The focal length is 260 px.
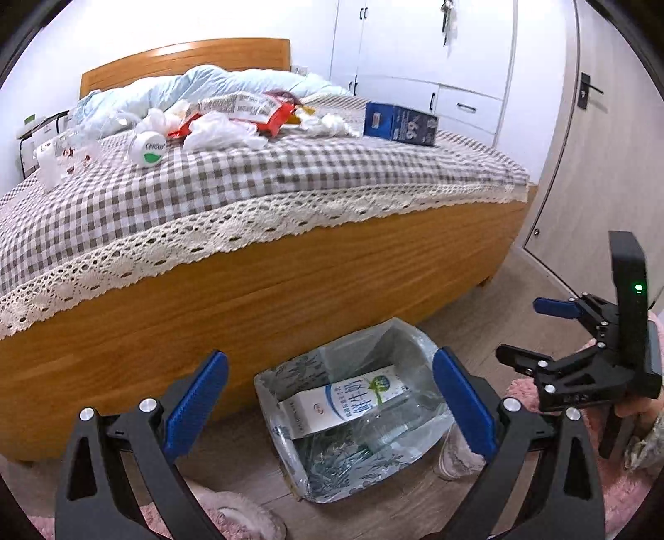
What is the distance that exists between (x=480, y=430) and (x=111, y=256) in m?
0.236

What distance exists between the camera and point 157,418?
0.061 meters

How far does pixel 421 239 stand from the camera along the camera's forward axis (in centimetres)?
33.6

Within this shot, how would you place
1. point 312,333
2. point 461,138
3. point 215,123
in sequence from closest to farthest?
point 215,123 < point 312,333 < point 461,138

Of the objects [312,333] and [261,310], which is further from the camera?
[312,333]

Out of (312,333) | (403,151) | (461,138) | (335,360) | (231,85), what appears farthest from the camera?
(231,85)

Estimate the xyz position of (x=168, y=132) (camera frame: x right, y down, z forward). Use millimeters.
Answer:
(-182, -168, 211)

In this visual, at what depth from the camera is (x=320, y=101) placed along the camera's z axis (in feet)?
2.846

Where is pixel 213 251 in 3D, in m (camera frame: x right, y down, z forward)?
(-0.087, -0.021, 0.177)

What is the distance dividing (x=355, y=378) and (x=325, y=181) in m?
0.337

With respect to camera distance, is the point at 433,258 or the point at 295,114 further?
the point at 433,258

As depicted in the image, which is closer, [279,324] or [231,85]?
[279,324]

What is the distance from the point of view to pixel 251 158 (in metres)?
0.188

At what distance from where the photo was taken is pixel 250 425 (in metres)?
0.435

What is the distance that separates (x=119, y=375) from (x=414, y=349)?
417 millimetres

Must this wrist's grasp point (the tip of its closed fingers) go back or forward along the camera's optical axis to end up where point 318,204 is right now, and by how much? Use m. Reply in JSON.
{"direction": "forward", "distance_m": 0.086}

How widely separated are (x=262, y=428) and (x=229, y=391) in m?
0.169

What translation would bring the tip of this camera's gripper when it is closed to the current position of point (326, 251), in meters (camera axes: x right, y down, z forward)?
(-0.002, -0.063, 0.123)

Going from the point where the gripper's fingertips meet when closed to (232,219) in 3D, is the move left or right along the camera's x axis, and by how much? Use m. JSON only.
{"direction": "left", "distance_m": 0.073}

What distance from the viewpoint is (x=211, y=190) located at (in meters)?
0.175

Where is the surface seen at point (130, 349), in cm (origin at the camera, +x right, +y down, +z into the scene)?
(-19.3, 6.7, 18.7)

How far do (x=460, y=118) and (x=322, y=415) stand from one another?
1526mm

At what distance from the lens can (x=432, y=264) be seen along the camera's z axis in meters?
0.413

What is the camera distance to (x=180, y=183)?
0.537ft

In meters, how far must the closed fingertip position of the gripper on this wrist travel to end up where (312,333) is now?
0.214

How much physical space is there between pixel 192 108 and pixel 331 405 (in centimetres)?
45.4

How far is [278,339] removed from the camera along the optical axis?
0.304 meters
